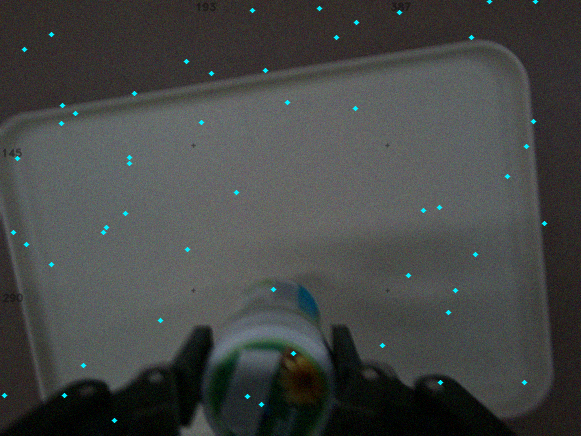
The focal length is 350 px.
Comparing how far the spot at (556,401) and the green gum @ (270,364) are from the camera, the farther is the spot at (556,401).
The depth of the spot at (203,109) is twenty-six centimetres.
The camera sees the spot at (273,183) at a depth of twenty-six centimetres.
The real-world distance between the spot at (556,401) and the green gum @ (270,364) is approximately twenty-six centimetres.
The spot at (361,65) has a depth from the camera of twenty-five centimetres.
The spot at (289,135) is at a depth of twenty-six centimetres.
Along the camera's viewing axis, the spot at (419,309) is twenty-six centimetres out.
